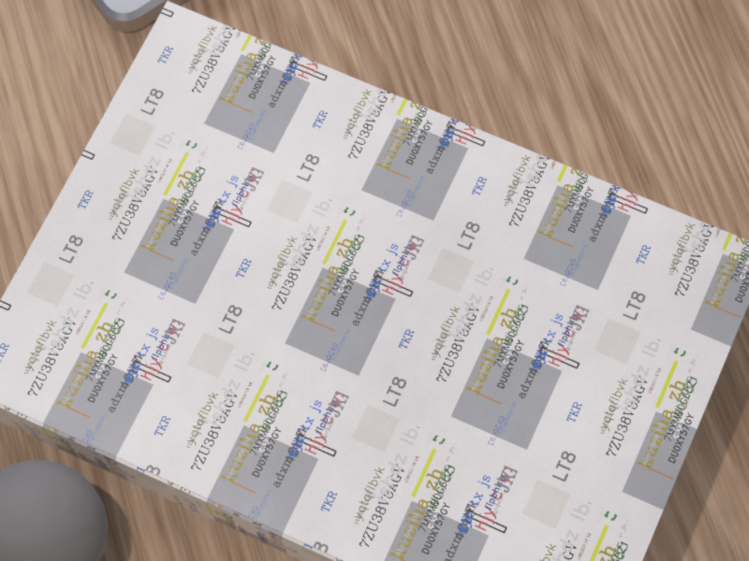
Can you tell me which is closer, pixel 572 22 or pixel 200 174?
pixel 200 174

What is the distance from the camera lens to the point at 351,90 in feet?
1.90

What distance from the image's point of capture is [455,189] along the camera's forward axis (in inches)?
22.37

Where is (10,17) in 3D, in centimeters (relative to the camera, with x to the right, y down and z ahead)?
(-12.7, -9.2, 62.4)

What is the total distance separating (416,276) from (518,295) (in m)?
0.03

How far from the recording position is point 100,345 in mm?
553

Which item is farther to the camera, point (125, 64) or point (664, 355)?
point (125, 64)

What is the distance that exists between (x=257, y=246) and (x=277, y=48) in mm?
70

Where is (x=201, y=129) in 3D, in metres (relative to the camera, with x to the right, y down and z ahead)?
(-0.056, -0.049, 0.576)

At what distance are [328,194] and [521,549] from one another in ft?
0.42

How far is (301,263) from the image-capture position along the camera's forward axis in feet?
1.84

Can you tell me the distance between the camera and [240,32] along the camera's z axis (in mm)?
588

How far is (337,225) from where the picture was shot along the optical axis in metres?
0.56

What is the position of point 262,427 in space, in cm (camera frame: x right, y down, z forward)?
(-3.4, 4.5, 54.3)

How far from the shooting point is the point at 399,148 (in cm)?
57.3

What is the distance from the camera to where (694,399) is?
1.786 ft

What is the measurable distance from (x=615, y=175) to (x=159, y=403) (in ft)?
0.57

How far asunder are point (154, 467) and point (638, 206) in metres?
0.17

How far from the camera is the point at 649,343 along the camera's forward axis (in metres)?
0.55

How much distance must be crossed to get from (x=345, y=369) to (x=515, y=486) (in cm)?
6.3
